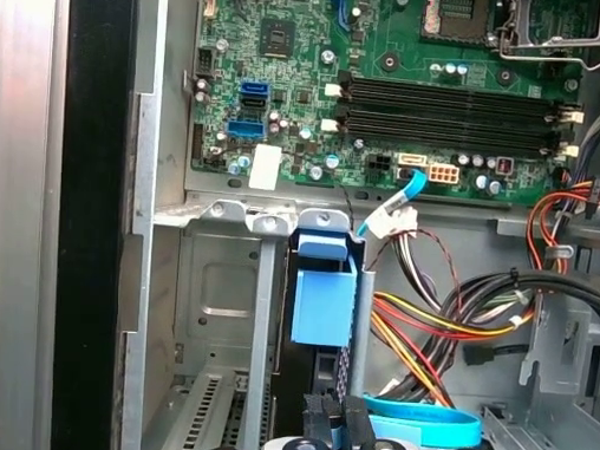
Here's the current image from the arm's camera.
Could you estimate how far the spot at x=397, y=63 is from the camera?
29.2 centimeters.
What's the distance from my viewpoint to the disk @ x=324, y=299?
16.2 centimeters.
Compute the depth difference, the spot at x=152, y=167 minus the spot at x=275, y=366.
-2.3 centimeters.
